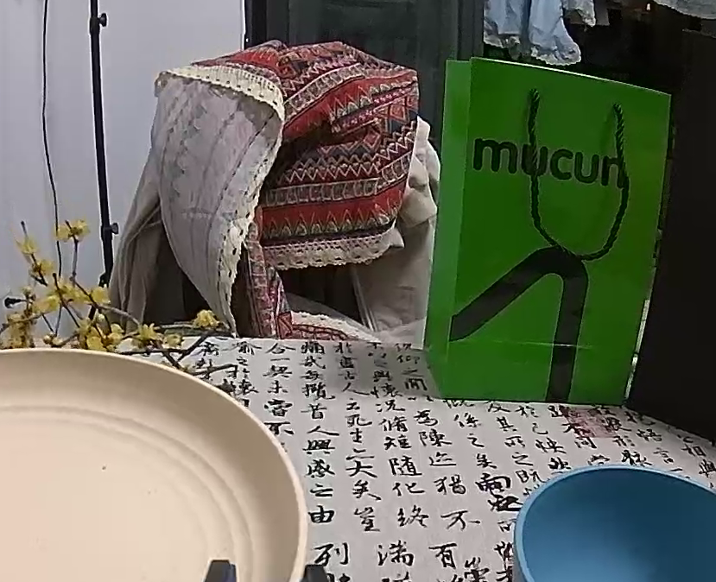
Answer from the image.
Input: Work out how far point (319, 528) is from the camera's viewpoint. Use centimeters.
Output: approximately 36.5 centimeters
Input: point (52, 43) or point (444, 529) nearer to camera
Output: point (444, 529)
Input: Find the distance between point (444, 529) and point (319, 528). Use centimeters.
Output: approximately 7.8 centimeters
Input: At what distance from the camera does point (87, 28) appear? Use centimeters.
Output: approximately 154.9 centimeters
